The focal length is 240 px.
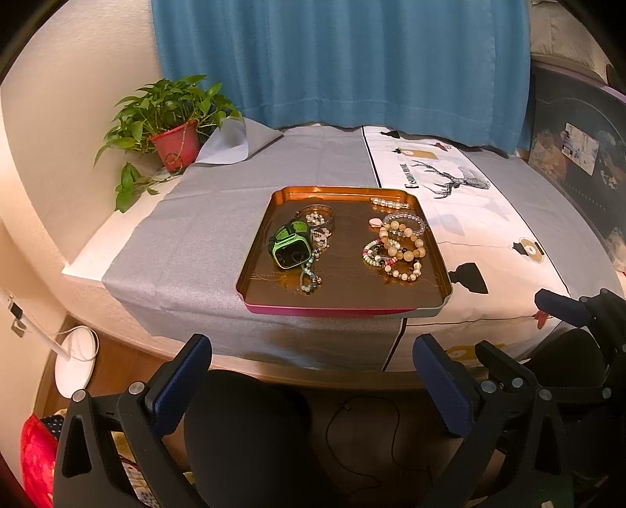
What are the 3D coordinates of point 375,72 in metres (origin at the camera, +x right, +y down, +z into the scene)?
(0.198, -0.600, 0.554)

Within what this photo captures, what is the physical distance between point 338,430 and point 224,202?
2.176ft

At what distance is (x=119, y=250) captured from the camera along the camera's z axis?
0.382 meters

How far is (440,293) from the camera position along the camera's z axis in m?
0.256

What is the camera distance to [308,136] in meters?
0.689

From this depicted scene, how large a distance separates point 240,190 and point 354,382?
1.790ft

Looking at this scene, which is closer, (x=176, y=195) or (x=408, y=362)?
(x=408, y=362)

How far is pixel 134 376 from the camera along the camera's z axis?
72.2cm

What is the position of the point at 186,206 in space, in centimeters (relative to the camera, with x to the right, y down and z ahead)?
(-26.7, -12.7, 45.4)

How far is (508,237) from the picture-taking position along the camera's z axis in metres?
0.318

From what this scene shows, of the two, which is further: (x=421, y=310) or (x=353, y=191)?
(x=353, y=191)

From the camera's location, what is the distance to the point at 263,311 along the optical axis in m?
0.259

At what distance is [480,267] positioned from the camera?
0.918ft

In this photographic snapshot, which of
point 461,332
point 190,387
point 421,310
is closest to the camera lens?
point 190,387

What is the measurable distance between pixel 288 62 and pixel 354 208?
1.835 ft

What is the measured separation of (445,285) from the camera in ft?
0.830

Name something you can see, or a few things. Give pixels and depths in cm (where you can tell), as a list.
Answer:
- blue curtain (344,58)
- large amber bead bracelet (400,242)
- thin teal chain (309,276)
- copper tray (258,249): 33.2 cm
- green watch (291,244): 28.3 cm
- potted plant (172,128): 51.5 cm

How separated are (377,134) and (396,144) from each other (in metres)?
0.104
